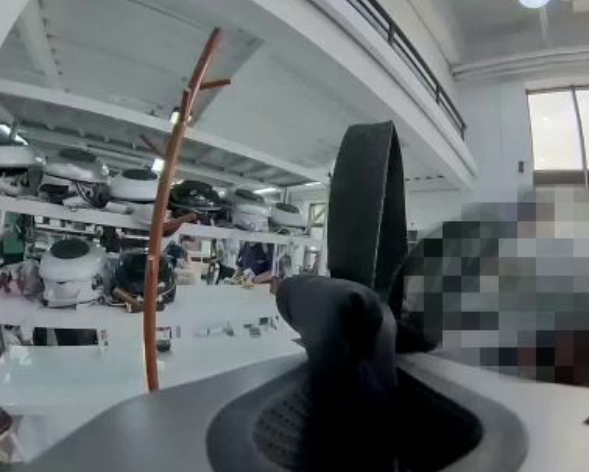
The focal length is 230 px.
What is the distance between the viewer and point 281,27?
1.264 metres

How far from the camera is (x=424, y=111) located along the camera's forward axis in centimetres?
222.6

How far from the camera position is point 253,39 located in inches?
68.70

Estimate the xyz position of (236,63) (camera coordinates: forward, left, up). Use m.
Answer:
(2.074, 0.651, 1.654)

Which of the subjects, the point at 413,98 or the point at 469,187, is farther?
the point at 469,187

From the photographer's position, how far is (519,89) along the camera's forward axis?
291.7cm

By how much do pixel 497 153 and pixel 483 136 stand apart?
0.478m

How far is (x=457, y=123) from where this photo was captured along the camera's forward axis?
3549mm

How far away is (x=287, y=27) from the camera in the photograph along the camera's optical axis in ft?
4.122

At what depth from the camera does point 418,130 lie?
7.212ft

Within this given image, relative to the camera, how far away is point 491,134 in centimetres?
336.2

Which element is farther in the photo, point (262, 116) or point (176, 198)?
point (262, 116)

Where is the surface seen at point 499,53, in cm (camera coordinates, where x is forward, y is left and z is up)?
(286.9, -382.3, 386.3)

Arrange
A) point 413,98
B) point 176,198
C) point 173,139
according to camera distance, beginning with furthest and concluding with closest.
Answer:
point 413,98 > point 176,198 > point 173,139

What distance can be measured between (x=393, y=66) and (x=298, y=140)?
2.086 metres

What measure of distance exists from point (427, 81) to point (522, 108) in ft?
8.179

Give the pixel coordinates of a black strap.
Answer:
(368, 214)

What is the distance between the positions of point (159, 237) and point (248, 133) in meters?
3.370

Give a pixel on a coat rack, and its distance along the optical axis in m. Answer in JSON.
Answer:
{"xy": [155, 254], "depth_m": 0.631}
